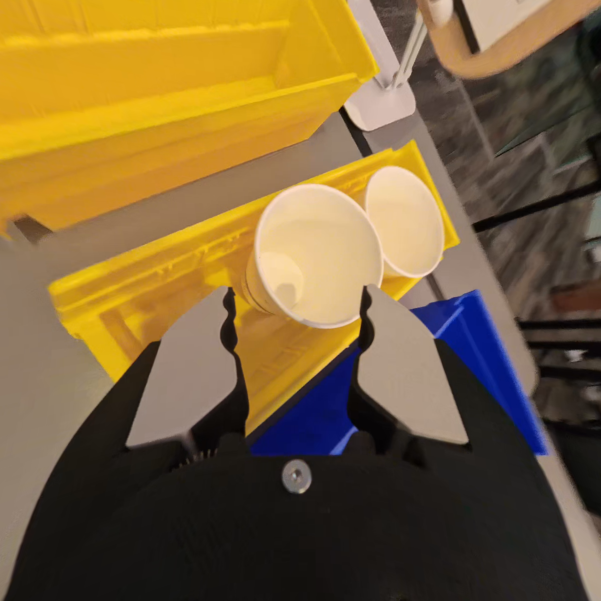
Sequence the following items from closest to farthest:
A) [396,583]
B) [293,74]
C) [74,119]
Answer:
[396,583], [74,119], [293,74]

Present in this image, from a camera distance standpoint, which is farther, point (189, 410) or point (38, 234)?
point (38, 234)

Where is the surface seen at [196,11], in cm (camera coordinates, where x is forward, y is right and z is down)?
(18.8, -7.7, -21.6)

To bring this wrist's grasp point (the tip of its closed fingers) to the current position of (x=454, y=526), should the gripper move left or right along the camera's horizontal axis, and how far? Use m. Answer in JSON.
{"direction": "right", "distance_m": 0.028}

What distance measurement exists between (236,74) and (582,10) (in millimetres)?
283

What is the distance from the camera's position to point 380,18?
1.640 m

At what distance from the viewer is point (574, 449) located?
78.5cm

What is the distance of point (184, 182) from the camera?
220mm

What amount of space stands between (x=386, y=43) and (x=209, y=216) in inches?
16.40

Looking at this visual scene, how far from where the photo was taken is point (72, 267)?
0.185 meters

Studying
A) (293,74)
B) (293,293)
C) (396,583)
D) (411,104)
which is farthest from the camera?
(411,104)

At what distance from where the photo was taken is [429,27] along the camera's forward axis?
0.747 ft

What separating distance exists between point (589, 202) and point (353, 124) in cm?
477.4

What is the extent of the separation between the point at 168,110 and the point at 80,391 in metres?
0.246

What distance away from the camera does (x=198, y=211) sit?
233mm

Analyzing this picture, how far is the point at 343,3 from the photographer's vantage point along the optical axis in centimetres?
20.9

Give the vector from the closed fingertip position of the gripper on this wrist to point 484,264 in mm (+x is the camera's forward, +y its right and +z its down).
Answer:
(317, 339, -60)

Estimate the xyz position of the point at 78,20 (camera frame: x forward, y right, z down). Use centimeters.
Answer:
(15.4, -13.6, -17.1)

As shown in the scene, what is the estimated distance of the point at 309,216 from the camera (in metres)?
0.153

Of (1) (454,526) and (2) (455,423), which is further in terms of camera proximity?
(2) (455,423)

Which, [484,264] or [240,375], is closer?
[240,375]

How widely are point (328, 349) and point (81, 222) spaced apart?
0.204 metres

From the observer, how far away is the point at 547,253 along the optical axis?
243.6cm

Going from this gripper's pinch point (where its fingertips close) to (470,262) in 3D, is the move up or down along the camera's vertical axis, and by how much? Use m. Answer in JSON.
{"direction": "up", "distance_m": 0.059}

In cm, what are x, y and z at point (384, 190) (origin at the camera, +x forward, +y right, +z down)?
(19.5, 6.5, -8.5)

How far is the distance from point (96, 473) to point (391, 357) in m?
0.081

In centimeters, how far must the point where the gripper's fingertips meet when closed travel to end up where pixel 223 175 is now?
17.3
